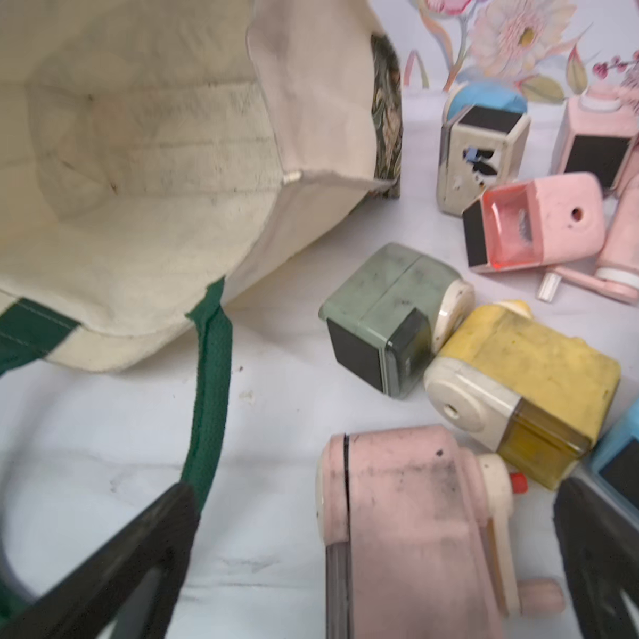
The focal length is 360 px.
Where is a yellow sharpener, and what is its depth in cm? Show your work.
Position in the image: (518, 382)
Edges: (484, 445), (561, 333)
Apparent size = √((561 - 484)² + (445 - 333)²) = 136 px
Actual size ≈ 7.0 cm
Depth = focal length × actual size / apparent size = 360 × 7.0 / 136 = 18.5 cm
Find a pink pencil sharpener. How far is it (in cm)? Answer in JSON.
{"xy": [536, 222], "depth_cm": 23.2}
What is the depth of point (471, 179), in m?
0.299
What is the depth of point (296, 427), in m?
0.222
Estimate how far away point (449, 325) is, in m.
0.213
